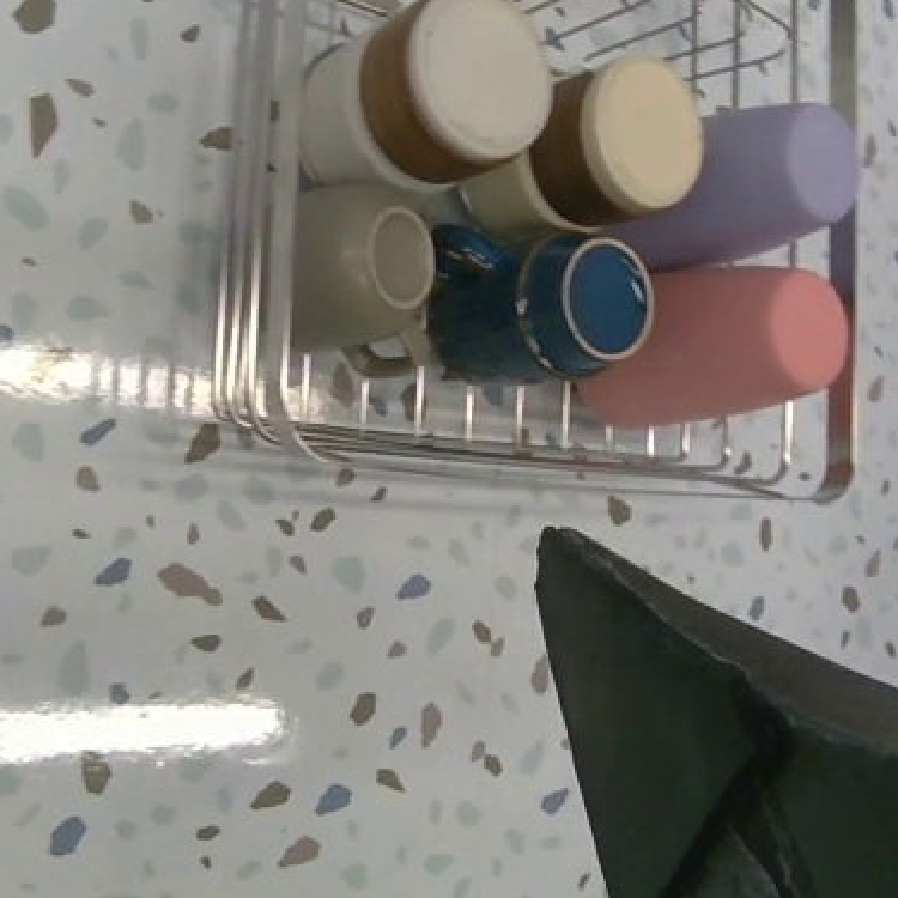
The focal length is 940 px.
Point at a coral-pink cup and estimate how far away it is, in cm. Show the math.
Position in the image: (748, 338)
Opposite edges: (701, 268), (722, 415)
Apparent span = √((722 − 701)² + (415 − 268)²) = 148 px
True span ≈ 6.7 cm
Distance = focal length × true span ÷ apparent span = 940 × 6.7 ÷ 148 = 42.6 cm
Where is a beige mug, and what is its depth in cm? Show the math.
Position in the image: (434, 96)
Opposite edges: (383, 25), (461, 181)
Apparent span = √((461 − 383)² + (181 − 25)²) = 174 px
True span ≈ 6.5 cm
Distance = focal length × true span ÷ apparent span = 940 × 6.5 ÷ 174 = 35.1 cm
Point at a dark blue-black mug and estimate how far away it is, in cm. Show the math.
Position in the image: (556, 307)
Opposite edges: (536, 381), (545, 240)
Apparent span = √((545 − 536)² + (381 − 240)²) = 141 px
True span ≈ 5.9 cm
Distance = focal length × true span ÷ apparent span = 940 × 5.9 ÷ 141 = 39.3 cm
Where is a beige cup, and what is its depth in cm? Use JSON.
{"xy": [360, 235], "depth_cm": 34.6}
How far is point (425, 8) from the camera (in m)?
0.330
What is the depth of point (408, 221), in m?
0.362
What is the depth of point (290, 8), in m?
0.311
